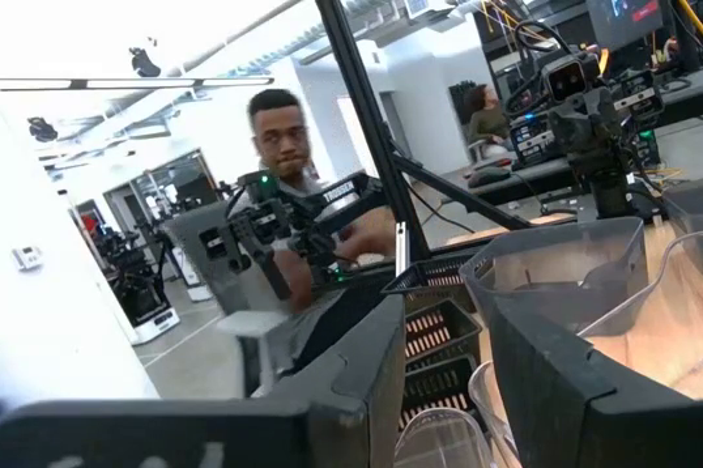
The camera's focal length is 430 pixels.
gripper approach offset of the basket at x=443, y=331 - 37.2cm
